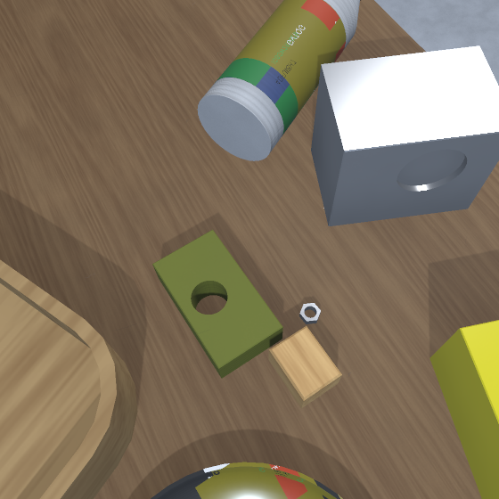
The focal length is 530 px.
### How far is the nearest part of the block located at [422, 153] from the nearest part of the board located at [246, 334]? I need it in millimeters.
60

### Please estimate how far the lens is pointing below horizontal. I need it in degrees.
62

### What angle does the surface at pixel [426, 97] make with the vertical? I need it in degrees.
90

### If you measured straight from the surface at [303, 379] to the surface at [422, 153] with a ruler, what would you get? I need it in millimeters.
120

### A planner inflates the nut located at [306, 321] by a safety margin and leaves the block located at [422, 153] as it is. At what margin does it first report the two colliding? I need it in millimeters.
50

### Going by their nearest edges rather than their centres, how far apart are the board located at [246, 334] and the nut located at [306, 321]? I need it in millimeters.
15

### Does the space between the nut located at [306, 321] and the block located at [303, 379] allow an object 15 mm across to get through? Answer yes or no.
No.

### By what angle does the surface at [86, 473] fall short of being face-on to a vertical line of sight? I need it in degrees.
90

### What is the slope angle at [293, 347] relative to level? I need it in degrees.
0

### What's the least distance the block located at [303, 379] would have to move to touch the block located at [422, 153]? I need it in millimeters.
68

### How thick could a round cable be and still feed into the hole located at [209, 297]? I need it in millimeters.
18

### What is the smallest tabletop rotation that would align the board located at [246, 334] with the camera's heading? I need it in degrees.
30

